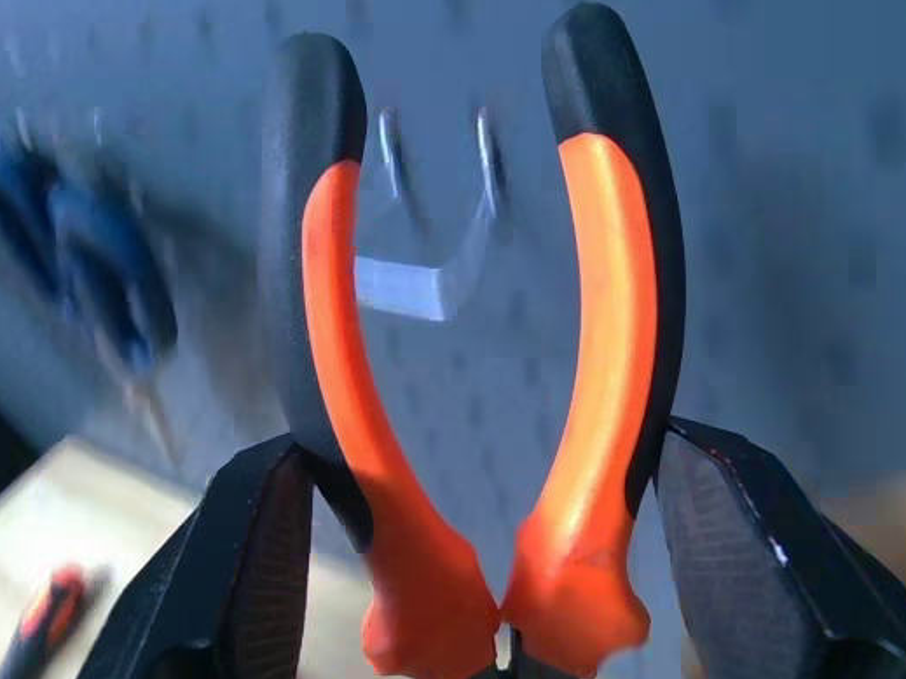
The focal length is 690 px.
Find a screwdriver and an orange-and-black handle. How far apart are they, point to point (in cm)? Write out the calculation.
Screwdriver: pixel (51, 617), depth ~ 42.9 cm
Orange-and-black handle: pixel (571, 603), depth ~ 9.0 cm
Difference in the image plane ~ 27.8 cm
Depth difference = 42.9 - 9.0 = 33.9 cm
Total distance = sqrt(difference in the image plane**2 + depth difference**2) = sqrt(27.8**2 + 33.9**2) = 43.8 cm
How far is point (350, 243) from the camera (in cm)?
8.8
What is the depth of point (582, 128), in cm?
8.7
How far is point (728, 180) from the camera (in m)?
0.132
